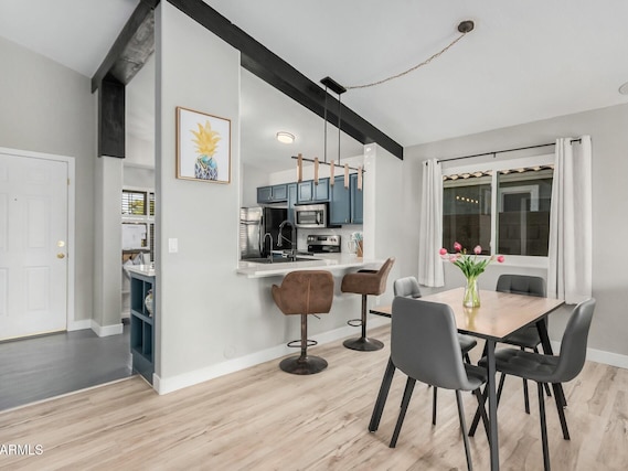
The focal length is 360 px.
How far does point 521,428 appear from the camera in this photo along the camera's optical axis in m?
2.28

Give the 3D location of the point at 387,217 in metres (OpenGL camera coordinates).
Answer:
(0.99, 0.24, -4.77)

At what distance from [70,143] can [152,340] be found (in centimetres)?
298

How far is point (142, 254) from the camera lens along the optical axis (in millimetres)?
5309

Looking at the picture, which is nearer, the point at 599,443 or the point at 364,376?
the point at 599,443

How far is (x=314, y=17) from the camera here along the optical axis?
2.87 m

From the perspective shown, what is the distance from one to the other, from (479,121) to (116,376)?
14.6 ft

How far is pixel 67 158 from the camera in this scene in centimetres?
437

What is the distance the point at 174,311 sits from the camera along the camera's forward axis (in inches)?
110

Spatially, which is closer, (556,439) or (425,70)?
(556,439)

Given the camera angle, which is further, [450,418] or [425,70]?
[425,70]

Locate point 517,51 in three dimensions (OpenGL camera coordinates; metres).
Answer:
(1.64, 1.49, -2.88)

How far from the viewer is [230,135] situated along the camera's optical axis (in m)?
3.11

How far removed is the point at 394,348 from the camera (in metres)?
2.07

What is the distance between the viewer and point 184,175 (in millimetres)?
2826

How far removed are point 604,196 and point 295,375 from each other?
132 inches

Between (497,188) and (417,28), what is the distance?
2.23 metres

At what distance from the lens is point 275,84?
11.8 ft

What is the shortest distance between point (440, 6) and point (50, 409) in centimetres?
394

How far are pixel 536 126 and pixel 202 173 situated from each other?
3.48 m

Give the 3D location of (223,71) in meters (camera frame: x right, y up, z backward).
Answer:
(-0.77, 1.40, -3.06)

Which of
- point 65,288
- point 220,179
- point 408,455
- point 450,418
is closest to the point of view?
point 408,455

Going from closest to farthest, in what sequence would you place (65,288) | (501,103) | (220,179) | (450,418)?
(450,418), (220,179), (501,103), (65,288)
